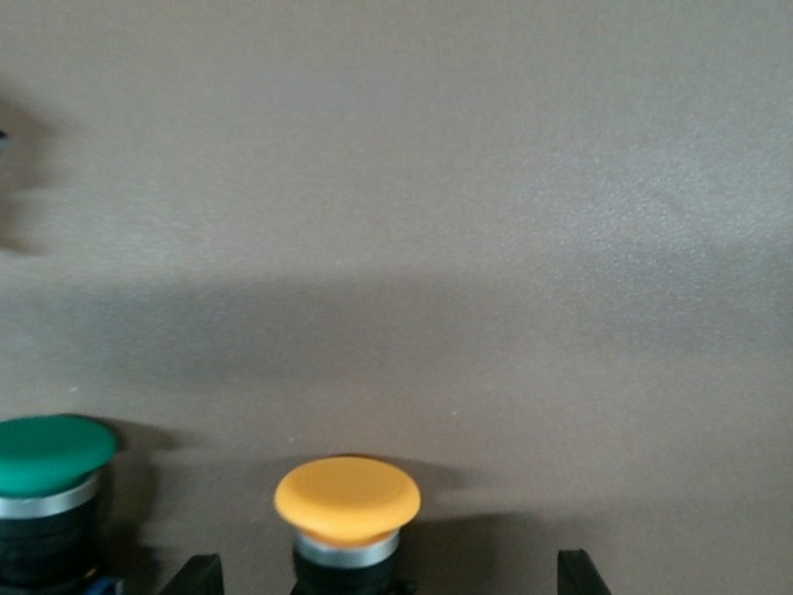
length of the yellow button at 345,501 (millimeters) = 39
